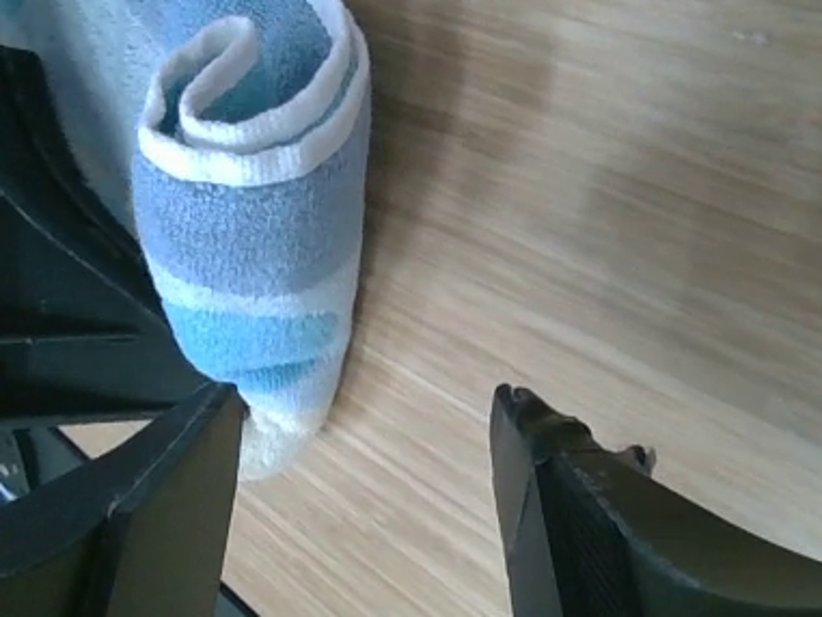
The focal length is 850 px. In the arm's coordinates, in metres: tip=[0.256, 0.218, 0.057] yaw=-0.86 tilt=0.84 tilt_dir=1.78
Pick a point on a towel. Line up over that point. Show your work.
Towel: at (206, 55)
Where the gripper would land: (519, 311)
Error right in the image ≈ -0.053 m
Error up in the image ≈ 0.051 m
Image right, in the arm's axes = (cos(yaw), sin(yaw)) = (cos(-0.86), sin(-0.86)) = (0.652, -0.758)
Image up, in the arm's axes = (-sin(yaw), cos(yaw)) = (0.758, 0.652)
Move = error right × image right + error up × image up = -0.053 × (0.652, -0.758) + 0.051 × (0.758, 0.652) = (0.004, 0.073) m
New position = tip + move = (0.256, 0.218) + (0.004, 0.073) = (0.260, 0.291) m
Length of the move = √(0.004² + 0.073²) = 0.073 m
Lined up to begin with (within 0.02 m)? 0.073 ≥ 0.02, so no
